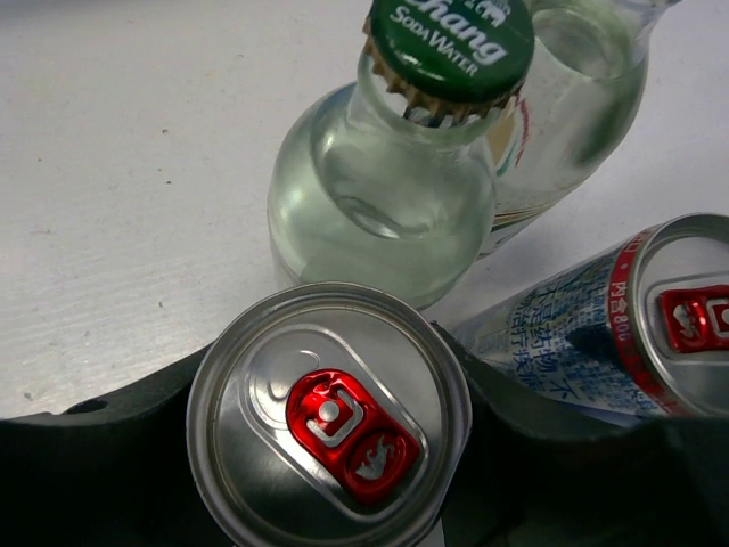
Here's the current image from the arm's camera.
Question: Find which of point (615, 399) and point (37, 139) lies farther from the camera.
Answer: point (37, 139)

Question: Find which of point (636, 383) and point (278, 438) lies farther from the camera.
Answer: point (636, 383)

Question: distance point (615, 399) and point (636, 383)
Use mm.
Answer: 10

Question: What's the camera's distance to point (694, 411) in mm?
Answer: 96

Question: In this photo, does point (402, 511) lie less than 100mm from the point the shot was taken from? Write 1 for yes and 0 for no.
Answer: 1

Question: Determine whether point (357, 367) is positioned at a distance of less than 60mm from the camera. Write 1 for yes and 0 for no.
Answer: 0

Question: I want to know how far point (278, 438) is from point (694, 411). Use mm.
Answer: 89

